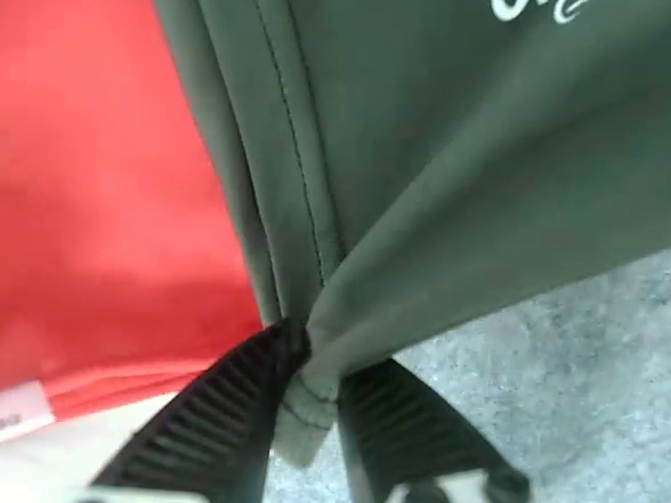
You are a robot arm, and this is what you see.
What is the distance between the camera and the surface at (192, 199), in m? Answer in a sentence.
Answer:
I'd estimate 0.145 metres.
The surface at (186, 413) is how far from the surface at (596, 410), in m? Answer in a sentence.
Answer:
The distance is about 0.192 metres.
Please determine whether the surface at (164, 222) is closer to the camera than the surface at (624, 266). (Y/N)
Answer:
Y
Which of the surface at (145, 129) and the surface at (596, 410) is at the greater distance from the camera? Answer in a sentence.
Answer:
The surface at (596, 410) lies farther out.
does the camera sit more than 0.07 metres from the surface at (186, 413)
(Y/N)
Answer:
Y
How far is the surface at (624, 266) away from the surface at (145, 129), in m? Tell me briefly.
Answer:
Straight line: 0.166 metres.
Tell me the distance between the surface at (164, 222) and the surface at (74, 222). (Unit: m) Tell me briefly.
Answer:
About 0.023 metres.
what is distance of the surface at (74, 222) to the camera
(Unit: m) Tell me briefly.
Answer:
Estimated at 0.138 metres.
